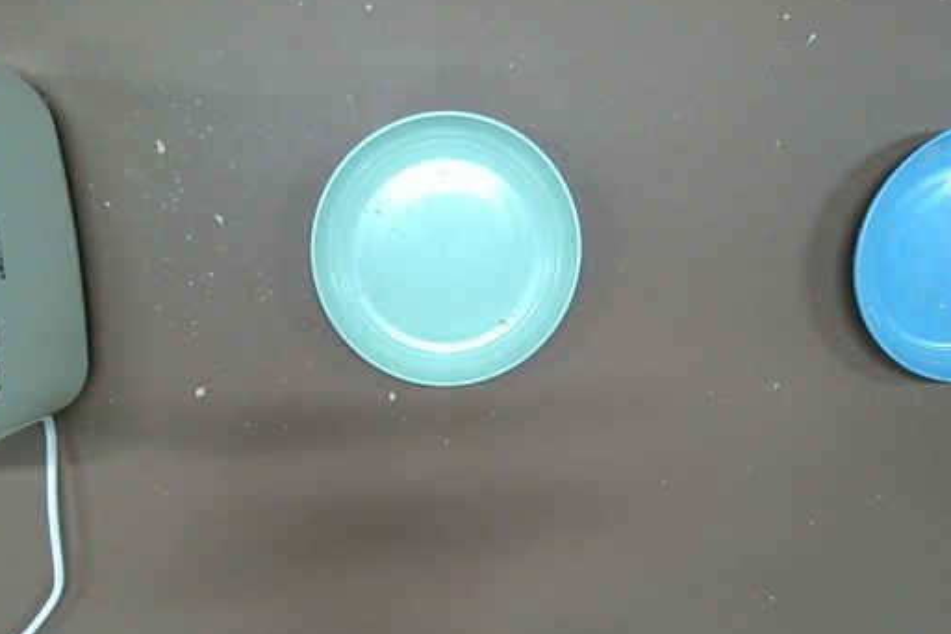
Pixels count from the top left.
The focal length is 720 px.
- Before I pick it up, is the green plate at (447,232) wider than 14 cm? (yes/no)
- yes
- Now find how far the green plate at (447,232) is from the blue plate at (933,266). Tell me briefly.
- ~38 cm
